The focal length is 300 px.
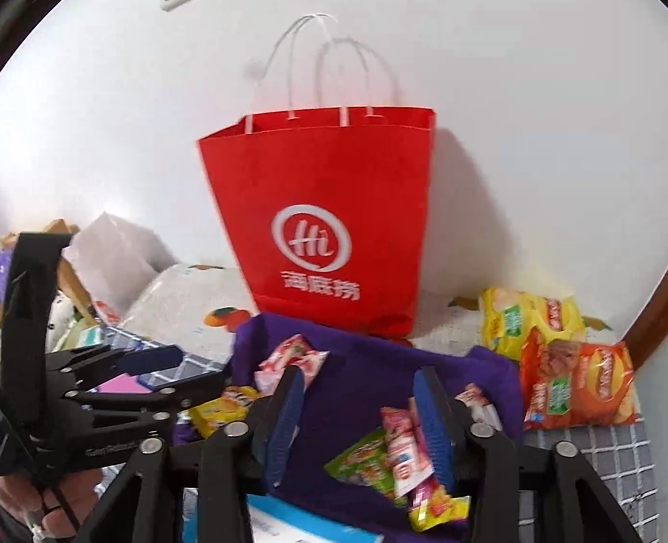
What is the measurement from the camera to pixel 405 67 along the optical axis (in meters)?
0.263

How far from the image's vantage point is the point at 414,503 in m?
0.197

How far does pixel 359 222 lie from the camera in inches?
10.70

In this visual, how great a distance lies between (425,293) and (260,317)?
257 mm

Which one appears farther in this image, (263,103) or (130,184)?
(130,184)

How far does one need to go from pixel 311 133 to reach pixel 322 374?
26.4 centimetres

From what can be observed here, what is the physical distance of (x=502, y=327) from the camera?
32.2cm

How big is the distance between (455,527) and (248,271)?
0.372 metres

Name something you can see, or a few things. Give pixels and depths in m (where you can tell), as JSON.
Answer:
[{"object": "cloth", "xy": [367, 369], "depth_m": 0.338}, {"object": "yellow chip bag", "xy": [526, 321], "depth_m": 0.317}, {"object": "orange chip bag", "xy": [579, 383], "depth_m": 0.232}, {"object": "yellow packet", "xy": [223, 403]}]

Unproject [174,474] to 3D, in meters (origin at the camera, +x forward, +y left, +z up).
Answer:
(0.060, 0.047, -0.055)

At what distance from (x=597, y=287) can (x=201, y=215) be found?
2.282 feet

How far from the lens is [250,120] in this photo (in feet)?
1.085

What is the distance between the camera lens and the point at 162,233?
549 mm

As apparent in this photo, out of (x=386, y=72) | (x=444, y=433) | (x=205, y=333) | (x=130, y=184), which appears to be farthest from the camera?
(x=130, y=184)

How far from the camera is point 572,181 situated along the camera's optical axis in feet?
0.891

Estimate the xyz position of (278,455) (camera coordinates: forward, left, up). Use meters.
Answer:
(0.073, 0.018, -0.053)

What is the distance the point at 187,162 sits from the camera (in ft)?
1.380

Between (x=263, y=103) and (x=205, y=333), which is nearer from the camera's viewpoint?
(x=263, y=103)
